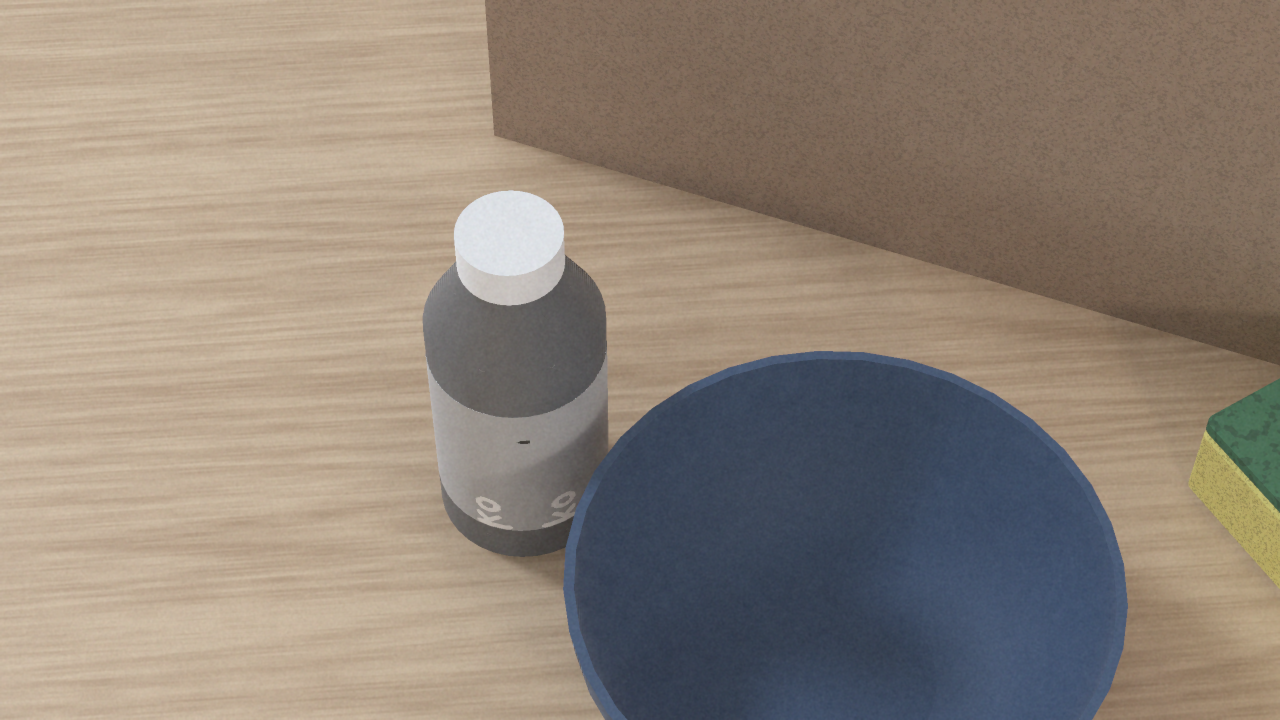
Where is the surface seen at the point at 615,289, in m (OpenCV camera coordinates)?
(-0.008, -0.023, 0.825)

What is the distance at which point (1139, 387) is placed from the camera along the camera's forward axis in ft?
2.63

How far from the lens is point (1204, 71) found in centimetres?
72.0

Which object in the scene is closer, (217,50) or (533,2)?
(533,2)

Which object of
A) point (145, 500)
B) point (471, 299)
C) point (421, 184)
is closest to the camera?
point (471, 299)

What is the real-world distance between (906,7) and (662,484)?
160 millimetres

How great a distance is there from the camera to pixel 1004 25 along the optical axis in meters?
0.73

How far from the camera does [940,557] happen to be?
0.75 meters

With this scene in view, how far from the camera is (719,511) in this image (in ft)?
2.46

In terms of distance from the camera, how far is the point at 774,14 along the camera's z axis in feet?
2.52

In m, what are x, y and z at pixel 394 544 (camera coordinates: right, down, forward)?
(-0.076, 0.057, 0.766)

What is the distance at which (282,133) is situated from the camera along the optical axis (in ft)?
2.84

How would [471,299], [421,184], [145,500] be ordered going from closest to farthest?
[471,299] < [145,500] < [421,184]

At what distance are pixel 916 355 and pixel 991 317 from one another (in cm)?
3.0

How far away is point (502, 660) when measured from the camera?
0.74 metres

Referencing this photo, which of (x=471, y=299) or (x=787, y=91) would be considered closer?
(x=471, y=299)

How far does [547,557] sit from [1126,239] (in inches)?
8.21

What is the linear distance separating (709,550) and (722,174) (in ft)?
0.48

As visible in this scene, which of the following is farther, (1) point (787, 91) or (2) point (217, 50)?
(2) point (217, 50)

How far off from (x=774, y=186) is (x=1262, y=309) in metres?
0.16

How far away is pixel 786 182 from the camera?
82.7 centimetres

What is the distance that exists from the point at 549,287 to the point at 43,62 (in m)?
0.29

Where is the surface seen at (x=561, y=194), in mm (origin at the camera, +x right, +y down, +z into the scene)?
(-27, -56, 850)
